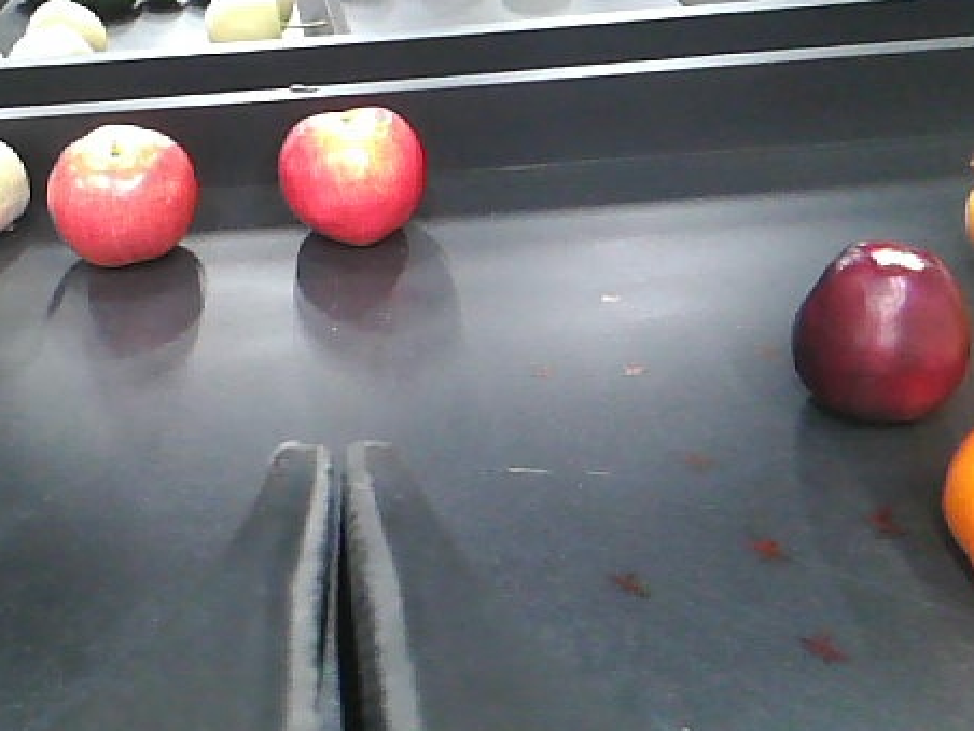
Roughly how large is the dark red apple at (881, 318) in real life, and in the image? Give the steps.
Real size ≈ 8.5 cm
Edges: (881, 242), (881, 421)
Apparent size = 421 - 242 = 179 px
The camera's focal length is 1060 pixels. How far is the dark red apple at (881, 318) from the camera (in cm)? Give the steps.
Distance = focal length * real size / apparent size = 1060 * 8.5 / 179 = 50.3 cm
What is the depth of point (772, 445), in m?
0.52
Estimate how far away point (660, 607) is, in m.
0.44
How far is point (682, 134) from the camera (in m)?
0.83
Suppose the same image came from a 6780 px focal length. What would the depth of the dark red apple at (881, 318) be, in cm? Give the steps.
Distance = focal length * real size / apparent size = 6780 * 8.5 / 179 = 322.0 cm
